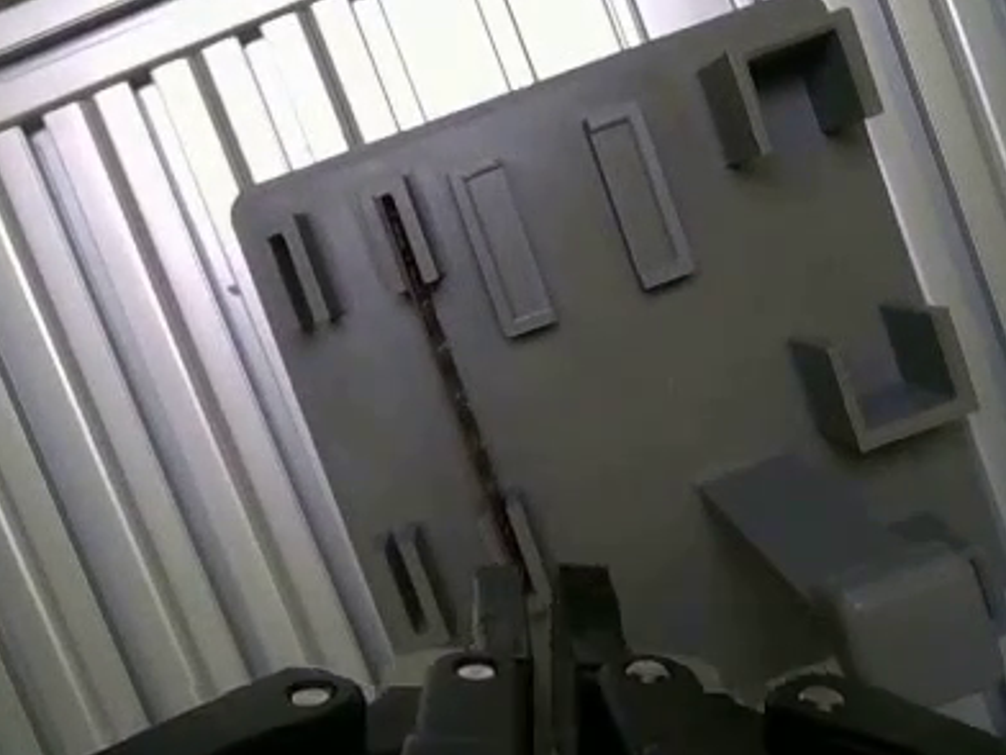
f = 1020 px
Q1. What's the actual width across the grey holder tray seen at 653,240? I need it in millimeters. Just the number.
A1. 199

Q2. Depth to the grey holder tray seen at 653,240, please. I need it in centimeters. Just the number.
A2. 32.7

